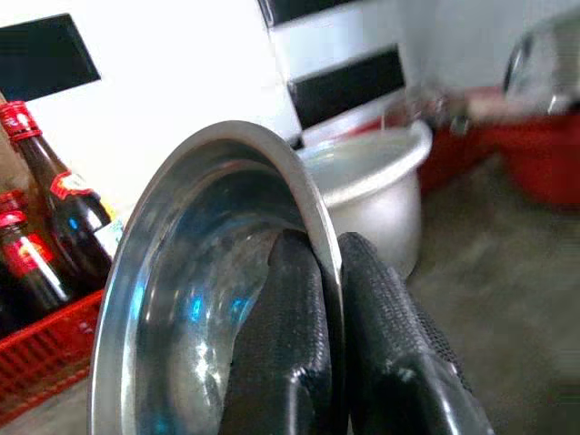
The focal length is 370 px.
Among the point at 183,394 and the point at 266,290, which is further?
the point at 183,394

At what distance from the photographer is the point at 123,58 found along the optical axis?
54.4cm

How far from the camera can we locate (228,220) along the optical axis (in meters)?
0.18

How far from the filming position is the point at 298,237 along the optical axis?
85mm

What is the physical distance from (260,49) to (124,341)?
1.872ft

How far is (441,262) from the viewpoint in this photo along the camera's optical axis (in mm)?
359

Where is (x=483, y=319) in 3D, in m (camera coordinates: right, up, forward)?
(0.144, -0.076, 0.273)

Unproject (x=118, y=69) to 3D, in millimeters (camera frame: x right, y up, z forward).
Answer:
(-256, 221, 545)

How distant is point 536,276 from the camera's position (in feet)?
0.97

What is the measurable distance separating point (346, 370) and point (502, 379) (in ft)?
0.68

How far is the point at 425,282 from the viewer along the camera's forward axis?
0.34 m

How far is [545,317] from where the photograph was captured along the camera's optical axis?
25.6 centimetres

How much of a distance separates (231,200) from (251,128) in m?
0.06

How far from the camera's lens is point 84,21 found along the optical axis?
51.3 cm

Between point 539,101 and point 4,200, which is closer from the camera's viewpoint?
point 539,101

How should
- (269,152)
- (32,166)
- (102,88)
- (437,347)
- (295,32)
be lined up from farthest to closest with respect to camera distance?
1. (295,32)
2. (102,88)
3. (32,166)
4. (269,152)
5. (437,347)

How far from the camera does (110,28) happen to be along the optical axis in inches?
20.83

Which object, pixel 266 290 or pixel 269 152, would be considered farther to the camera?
pixel 269 152

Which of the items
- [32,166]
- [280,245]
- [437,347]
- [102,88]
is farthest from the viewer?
[102,88]

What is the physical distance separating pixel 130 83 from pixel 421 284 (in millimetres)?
500

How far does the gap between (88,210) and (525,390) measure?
1.317 feet

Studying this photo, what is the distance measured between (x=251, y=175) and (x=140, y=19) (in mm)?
525

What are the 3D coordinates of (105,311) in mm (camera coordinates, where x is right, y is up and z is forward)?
(-94, -48, 188)
